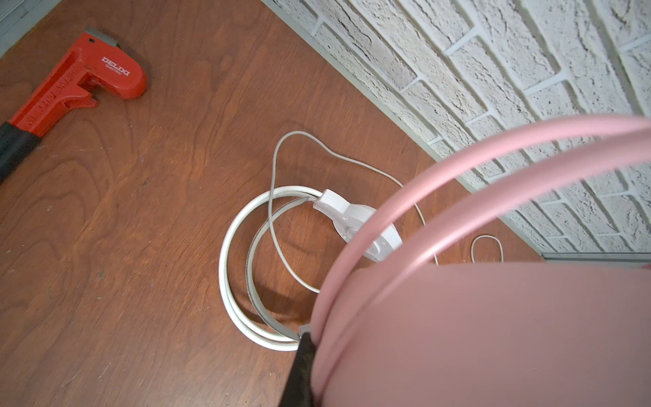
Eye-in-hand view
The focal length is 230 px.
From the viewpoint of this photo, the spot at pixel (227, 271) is 276 mm away.
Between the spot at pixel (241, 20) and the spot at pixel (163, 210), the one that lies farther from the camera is the spot at pixel (241, 20).
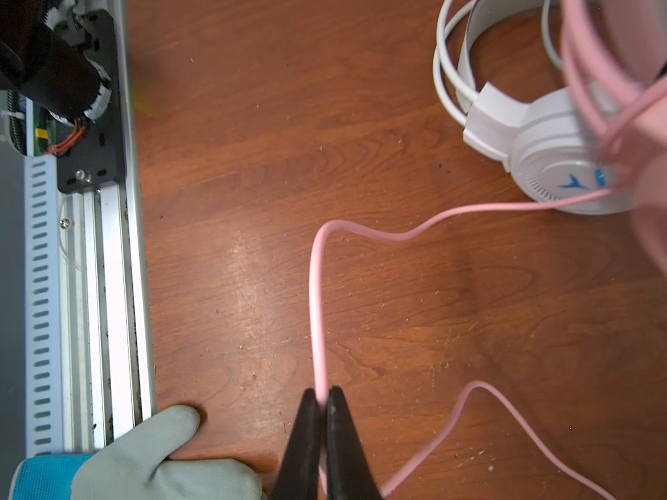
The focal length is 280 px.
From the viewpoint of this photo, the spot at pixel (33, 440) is 258 mm away.
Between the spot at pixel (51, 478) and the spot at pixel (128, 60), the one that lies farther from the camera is the spot at pixel (128, 60).
